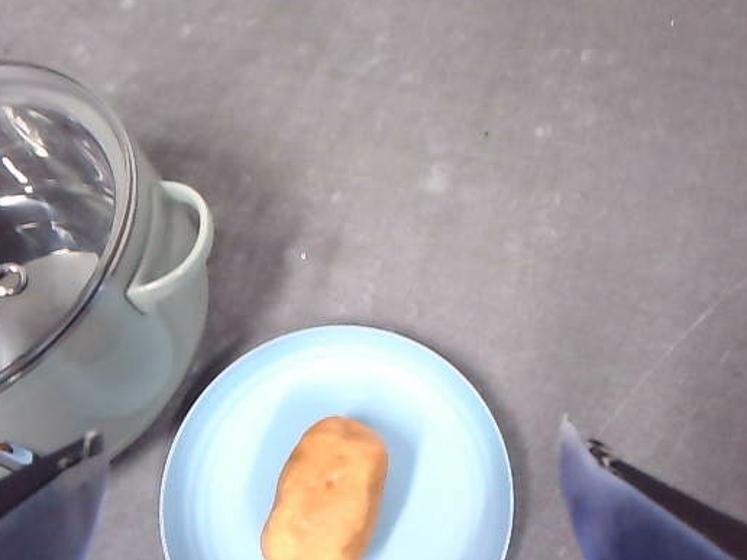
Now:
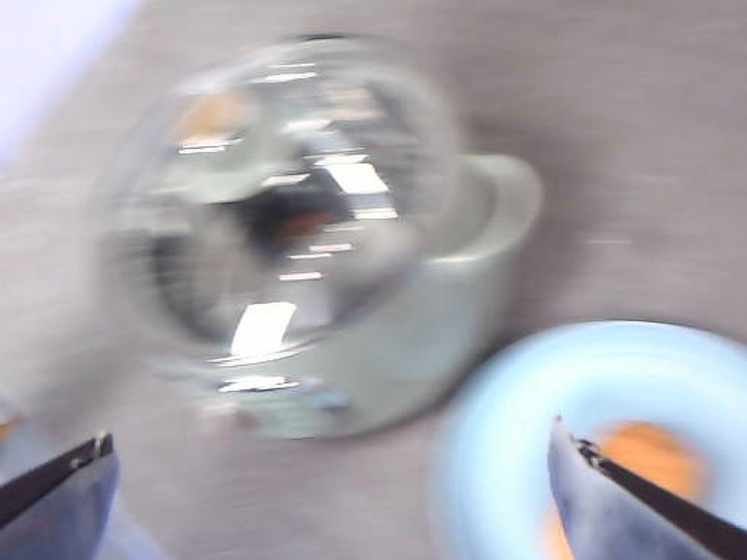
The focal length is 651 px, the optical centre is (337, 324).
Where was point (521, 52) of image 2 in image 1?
[202, 82]
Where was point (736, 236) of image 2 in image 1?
[398, 244]
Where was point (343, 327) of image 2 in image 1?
[16, 375]
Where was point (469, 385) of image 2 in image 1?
[184, 412]
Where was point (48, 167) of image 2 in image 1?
out of view
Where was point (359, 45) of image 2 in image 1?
[14, 72]
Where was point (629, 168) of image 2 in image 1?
[307, 189]
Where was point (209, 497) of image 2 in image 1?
out of view
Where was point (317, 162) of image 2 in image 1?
out of view
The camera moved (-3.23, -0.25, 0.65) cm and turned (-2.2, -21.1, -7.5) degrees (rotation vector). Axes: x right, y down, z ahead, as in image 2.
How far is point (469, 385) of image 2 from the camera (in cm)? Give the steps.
In image 1: (184, 412)
Lens distortion: small
Corrected for the turn = (184, 412) rotated by (2.2, 21.1, 7.5) degrees = (418, 380)
Parallax in x = 418 − 469 = -51 px
Pixels from centre = 418 − 337 = 81 px
Depth = (focal length × move right − pixels from centre × move ahead) ÷ parallax = (651 × (-3.23) − 81 × 0.65) ÷ (-51) = (-2102.73 − 52.65) ÷ (-51) = -2155.38 ÷ (-51) = 42.3 cm
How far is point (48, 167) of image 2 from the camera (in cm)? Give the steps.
In image 1: out of view, so can't triangulate
Depth by eye ≈ 75.5 cm
